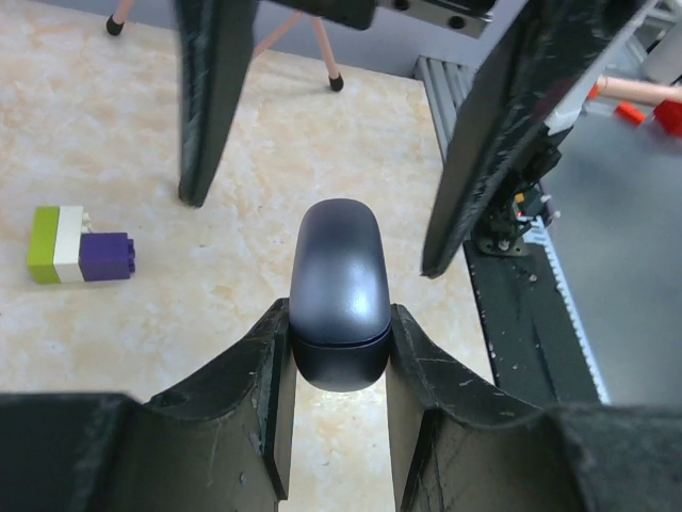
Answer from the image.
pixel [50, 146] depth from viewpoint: 0.49 m
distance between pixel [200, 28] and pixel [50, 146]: 0.48 m
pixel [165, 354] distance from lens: 0.40 m
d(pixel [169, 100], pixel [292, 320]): 0.55 m
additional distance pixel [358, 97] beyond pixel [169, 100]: 0.10 m
